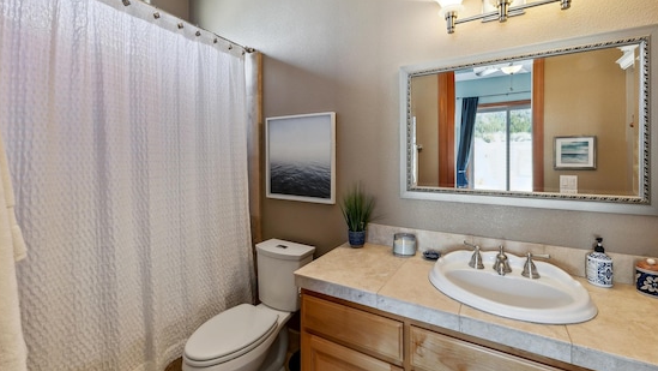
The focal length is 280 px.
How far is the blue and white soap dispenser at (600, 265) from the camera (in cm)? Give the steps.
Edges: (599, 236), (599, 286)
True span ~ 18.3 cm
Span in pixels = 286 - 236 = 50 px
Distance from the camera = focal length * true span / span in pixels = 280 * 18.3 / 50 = 102.5 cm
